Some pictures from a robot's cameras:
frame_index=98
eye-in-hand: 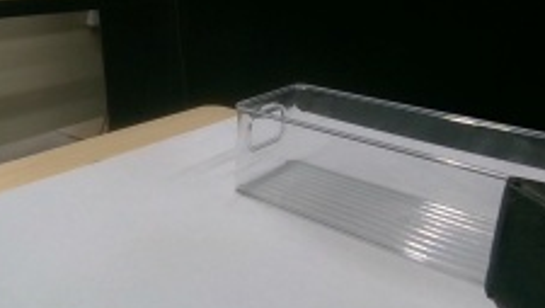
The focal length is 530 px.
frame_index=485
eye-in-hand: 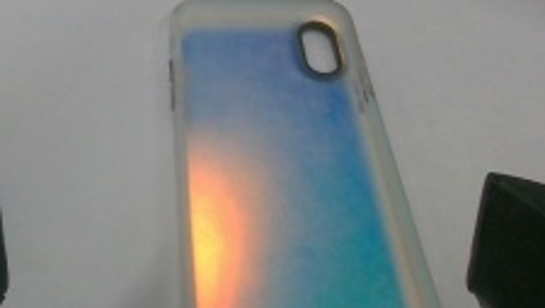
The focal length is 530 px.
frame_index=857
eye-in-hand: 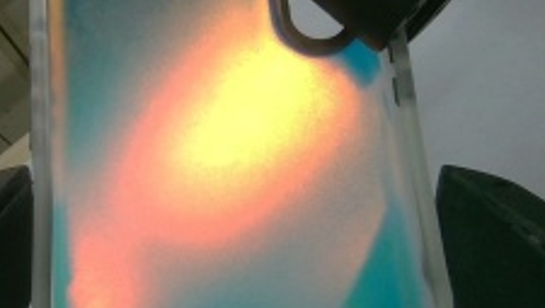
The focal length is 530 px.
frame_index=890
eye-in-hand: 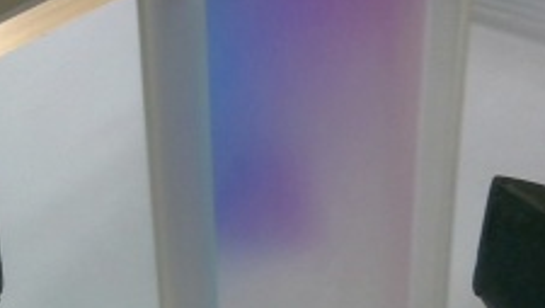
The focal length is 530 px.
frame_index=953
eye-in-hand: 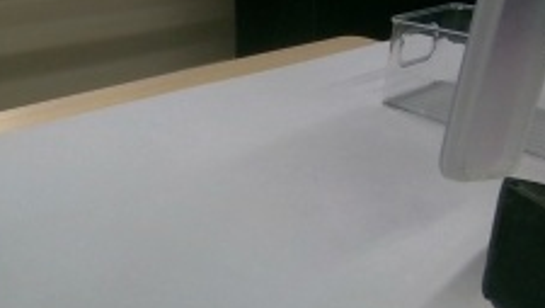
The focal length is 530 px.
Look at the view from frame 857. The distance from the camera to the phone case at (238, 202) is 9.3cm.
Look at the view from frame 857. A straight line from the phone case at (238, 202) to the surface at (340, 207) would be 1.8cm long.
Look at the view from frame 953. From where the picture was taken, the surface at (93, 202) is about 29.9cm away.
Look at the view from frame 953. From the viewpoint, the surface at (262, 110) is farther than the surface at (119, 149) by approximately 8.0cm.
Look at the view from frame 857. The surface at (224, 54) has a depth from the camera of 9.6cm.
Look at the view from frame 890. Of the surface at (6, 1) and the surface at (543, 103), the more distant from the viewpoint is the surface at (6, 1).
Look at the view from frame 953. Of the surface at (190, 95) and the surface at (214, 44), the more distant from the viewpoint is the surface at (214, 44).
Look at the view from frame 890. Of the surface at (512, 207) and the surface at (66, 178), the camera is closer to the surface at (512, 207).
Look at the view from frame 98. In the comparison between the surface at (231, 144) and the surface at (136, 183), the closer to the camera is the surface at (136, 183).
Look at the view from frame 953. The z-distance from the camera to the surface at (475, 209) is 32.8cm.
